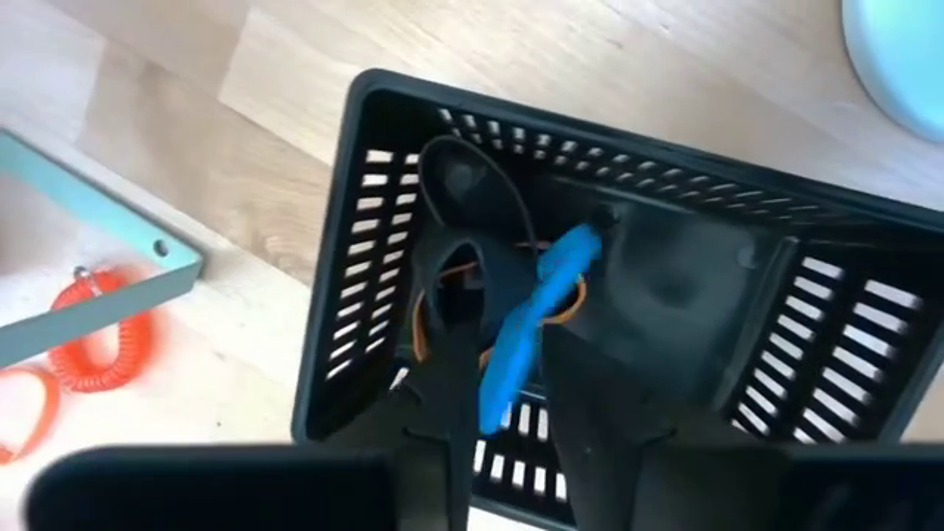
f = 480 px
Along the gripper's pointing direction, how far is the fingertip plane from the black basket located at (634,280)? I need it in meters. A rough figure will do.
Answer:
0.06 meters
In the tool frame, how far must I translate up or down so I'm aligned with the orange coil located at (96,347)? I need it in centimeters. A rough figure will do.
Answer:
5 centimeters down
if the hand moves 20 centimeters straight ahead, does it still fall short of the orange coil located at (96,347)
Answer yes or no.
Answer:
No
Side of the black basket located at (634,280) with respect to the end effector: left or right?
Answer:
Right
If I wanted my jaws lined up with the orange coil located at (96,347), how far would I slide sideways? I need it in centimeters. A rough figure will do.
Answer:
18 centimeters left
